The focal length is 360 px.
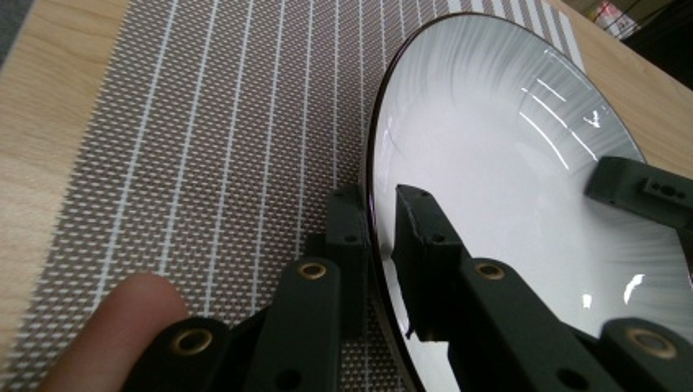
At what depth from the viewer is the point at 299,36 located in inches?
5.80

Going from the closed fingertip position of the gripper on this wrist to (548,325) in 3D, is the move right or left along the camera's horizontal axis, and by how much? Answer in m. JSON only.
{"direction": "right", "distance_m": 0.022}

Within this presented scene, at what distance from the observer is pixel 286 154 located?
12.6 cm

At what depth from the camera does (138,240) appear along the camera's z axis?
0.096 metres

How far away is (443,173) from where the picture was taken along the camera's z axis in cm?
16.3

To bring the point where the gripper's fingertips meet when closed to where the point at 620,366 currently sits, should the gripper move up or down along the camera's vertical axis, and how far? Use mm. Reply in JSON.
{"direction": "down", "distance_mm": 19}

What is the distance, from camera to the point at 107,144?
0.327 feet

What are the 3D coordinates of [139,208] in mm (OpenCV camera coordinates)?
(-58, 3, 98)

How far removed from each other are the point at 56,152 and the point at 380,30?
0.466 feet

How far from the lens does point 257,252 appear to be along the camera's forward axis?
4.33 inches

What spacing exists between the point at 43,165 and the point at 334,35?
0.117 meters

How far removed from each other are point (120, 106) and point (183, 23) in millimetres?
40

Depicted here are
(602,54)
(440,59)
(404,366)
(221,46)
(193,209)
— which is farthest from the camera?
(602,54)

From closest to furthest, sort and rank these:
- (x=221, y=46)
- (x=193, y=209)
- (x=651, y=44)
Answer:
(x=193, y=209), (x=221, y=46), (x=651, y=44)

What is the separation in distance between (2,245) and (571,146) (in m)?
0.241

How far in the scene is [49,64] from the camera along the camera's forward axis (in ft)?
0.328

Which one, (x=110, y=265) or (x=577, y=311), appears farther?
(x=577, y=311)

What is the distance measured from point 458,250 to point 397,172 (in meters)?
0.075

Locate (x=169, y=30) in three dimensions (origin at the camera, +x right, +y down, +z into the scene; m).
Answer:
(-0.061, -0.057, 0.120)

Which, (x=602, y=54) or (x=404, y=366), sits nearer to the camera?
(x=404, y=366)

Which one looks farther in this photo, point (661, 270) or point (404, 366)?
point (661, 270)

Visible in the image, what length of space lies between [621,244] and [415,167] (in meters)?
0.124

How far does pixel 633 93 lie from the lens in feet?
1.067

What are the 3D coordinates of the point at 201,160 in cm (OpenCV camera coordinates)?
(-4.5, -1.1, 11.1)

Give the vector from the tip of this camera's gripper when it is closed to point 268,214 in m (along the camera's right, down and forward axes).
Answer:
(-0.035, -0.001, 0.002)

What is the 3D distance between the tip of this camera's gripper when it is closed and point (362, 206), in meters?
0.023

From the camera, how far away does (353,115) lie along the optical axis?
0.480 feet
